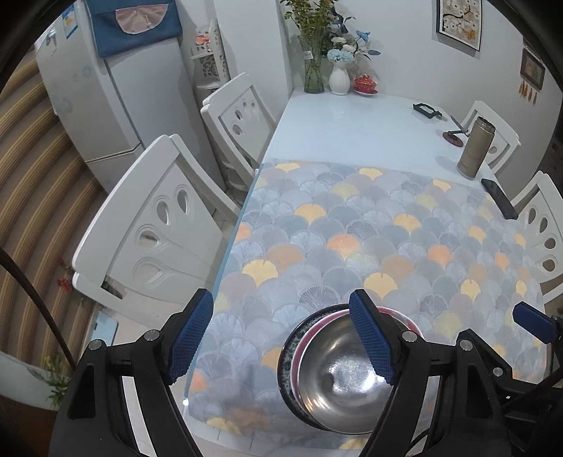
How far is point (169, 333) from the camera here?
0.245ft

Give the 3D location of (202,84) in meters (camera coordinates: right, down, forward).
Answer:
(-0.369, -0.724, 0.809)

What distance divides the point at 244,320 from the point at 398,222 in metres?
0.322

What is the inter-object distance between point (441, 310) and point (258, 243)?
0.335 meters

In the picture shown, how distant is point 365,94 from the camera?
785 millimetres

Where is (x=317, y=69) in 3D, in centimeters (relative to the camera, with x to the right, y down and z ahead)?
(16.7, -71.7, 72.4)

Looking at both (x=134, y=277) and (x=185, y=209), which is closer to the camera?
(x=134, y=277)

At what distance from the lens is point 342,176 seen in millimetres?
449

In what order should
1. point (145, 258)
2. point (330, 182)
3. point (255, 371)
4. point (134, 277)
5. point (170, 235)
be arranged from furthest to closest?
1. point (330, 182)
2. point (170, 235)
3. point (145, 258)
4. point (134, 277)
5. point (255, 371)

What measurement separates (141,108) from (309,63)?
737 millimetres

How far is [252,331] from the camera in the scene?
287 millimetres

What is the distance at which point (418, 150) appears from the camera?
0.514m

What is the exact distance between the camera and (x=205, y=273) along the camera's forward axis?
47.1 cm

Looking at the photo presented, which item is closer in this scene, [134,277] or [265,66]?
[134,277]

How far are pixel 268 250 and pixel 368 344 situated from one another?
0.283 metres

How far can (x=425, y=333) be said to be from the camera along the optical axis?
24.7cm

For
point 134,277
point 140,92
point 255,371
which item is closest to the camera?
point 255,371

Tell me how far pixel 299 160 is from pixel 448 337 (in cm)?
49.2

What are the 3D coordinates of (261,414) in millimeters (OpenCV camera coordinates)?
(-24, 241, 215)

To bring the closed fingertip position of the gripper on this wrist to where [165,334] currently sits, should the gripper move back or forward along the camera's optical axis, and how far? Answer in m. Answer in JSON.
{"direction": "back", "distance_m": 0.057}

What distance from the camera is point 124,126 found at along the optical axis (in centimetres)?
59.9

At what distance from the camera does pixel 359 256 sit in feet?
1.107

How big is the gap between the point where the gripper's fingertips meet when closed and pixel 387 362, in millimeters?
79

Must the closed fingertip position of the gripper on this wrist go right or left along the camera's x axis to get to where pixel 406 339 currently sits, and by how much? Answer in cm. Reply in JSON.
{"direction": "right", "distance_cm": 5.2}

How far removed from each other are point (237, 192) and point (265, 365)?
135.1 centimetres

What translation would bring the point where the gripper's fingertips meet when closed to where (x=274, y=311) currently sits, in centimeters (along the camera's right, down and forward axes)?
(-0.6, 7.8, 17.2)

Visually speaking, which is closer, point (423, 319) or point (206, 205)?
point (423, 319)
